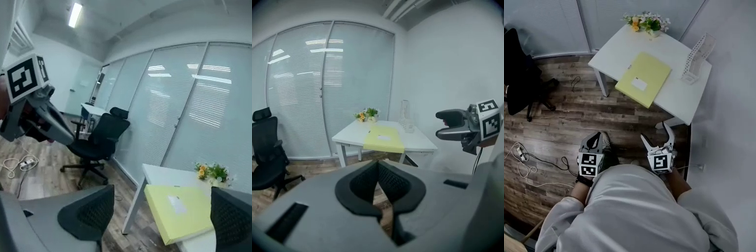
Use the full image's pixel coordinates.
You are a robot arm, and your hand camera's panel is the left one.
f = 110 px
Say whether the folder seen at column 181, row 213 is located less than 0.5 m from the camera that shot this.
yes
Give the depth of the point at column 173, row 95 relative to the camera. Give it in metres. Leave out the unit.
1.324
does the camera sit more than 3 m from the point at column 119, row 97
no
Which is farther away in this picture, the point at column 173, row 160 or the point at column 170, row 46?
point at column 170, row 46
